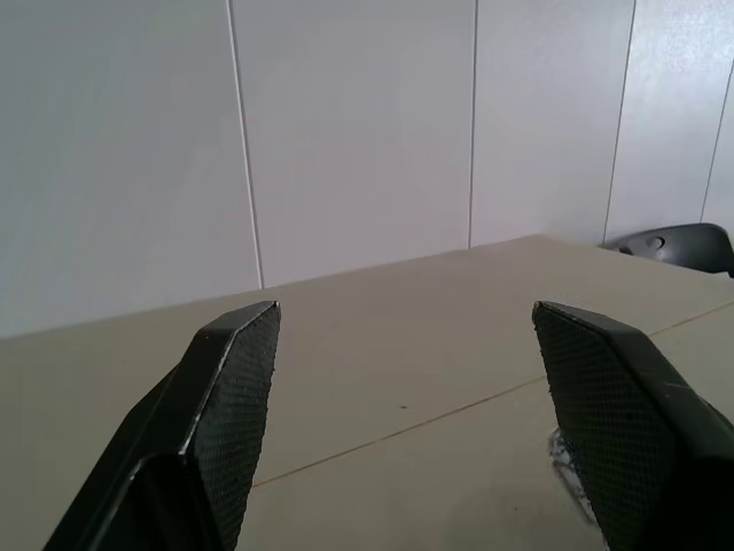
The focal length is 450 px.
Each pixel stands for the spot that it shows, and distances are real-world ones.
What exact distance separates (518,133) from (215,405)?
2.816 feet

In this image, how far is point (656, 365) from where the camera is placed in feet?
0.231

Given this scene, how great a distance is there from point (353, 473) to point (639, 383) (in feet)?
0.853

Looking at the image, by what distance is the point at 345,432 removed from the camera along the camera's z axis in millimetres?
337

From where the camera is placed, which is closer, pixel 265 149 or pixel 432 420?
pixel 432 420

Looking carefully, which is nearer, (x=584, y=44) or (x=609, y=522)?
(x=609, y=522)

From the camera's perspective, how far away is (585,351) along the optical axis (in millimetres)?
82

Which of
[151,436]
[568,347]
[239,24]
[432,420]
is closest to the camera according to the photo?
[151,436]

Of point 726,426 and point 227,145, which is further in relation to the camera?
point 227,145

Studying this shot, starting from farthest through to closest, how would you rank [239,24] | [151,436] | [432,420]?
[239,24] > [432,420] > [151,436]

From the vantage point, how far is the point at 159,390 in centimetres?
7.0

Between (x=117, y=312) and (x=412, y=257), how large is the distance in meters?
0.459

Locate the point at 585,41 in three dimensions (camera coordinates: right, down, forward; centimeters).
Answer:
(41.3, -44.8, 84.2)

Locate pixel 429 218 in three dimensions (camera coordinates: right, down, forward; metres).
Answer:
(0.105, -0.101, 0.777)

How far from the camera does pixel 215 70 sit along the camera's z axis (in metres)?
0.564

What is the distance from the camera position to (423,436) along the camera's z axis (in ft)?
1.077

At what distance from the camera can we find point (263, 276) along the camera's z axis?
26.05 inches

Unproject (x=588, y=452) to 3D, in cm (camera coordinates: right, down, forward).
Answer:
(4.0, 3.2, 8.1)

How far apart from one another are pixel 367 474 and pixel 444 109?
2.013 feet

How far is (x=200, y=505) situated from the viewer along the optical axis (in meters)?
0.062

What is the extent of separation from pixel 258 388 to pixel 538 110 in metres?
0.878

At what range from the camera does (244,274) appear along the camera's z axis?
0.647 m

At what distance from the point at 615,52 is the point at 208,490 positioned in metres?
1.080
